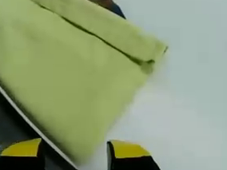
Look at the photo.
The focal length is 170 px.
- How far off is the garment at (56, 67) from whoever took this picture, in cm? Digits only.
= 18.6
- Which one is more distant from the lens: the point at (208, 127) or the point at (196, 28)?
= point at (196, 28)
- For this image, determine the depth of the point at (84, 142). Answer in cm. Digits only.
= 15.4
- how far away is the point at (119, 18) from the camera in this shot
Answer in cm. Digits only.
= 21.8
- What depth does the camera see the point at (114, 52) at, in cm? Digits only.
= 20.3
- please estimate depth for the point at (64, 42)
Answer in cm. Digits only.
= 20.5
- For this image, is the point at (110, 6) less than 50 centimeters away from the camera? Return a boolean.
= true
